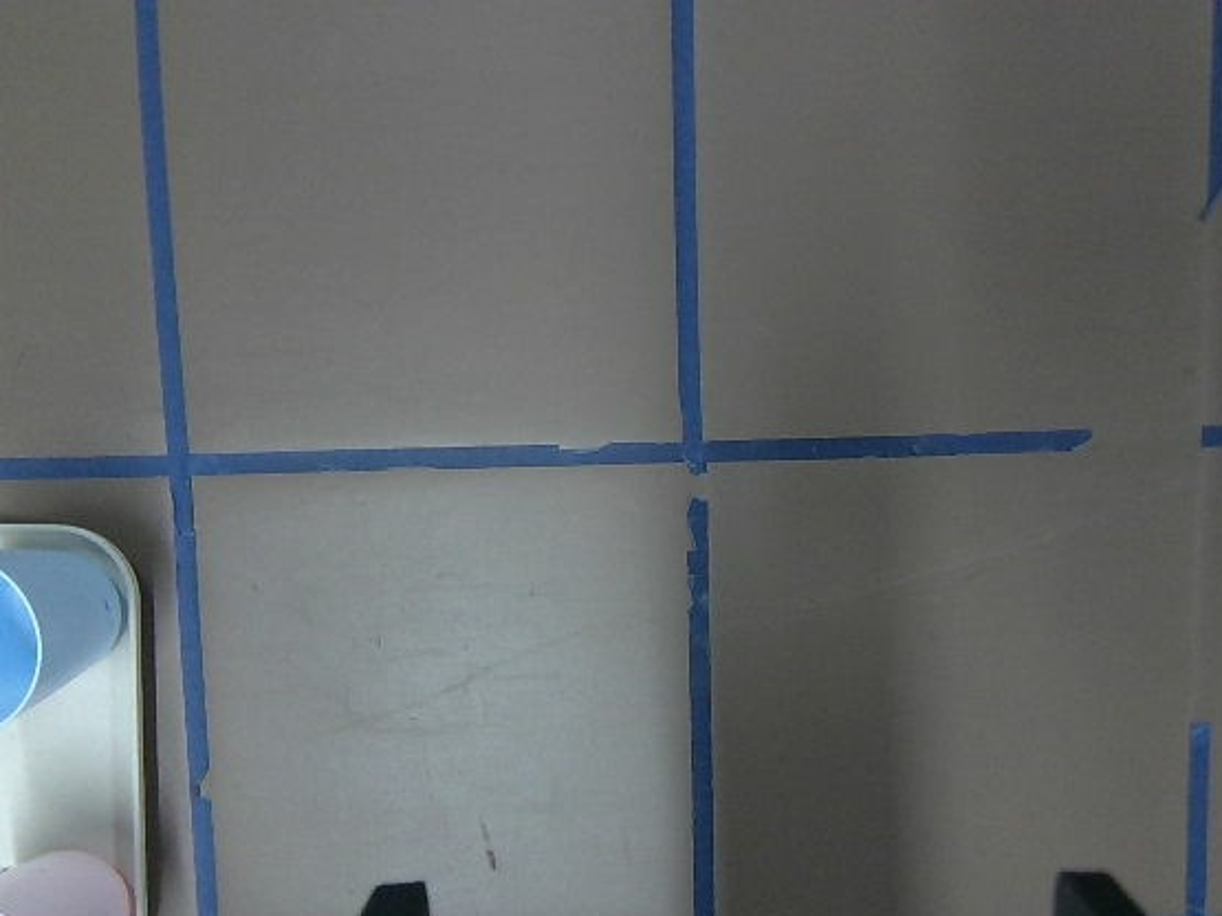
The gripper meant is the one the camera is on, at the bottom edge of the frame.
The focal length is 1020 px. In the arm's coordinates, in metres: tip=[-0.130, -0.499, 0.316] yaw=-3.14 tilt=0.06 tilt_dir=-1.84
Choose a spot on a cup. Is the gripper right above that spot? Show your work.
Cup: at (31, 615)
Going straight down, the gripper lands at: (679, 616)
Offset right in the image ≈ -0.254 m
Offset up in the image ≈ 0.016 m
Image right, in the arm's axes = (cos(yaw), sin(yaw)) = (cos(-3.14), sin(-3.14)) = (-1.000, -0.002)
Image up, in the arm's axes = (-sin(yaw), cos(yaw)) = (0.002, -1.000)
Move = offset right × image right + offset up × image up = -0.254 × (-1.000, -0.002) + 0.016 × (0.002, -1.000) = (0.254, -0.015) m
Goal = tip + move = (-0.130, -0.499) + (0.254, -0.015) = (0.124, -0.514) m
Length of the move = √(0.254² + (-0.015)²) = 0.254 m
Lined up (within 0.02 m)? 0.254 ≥ 0.02, so no
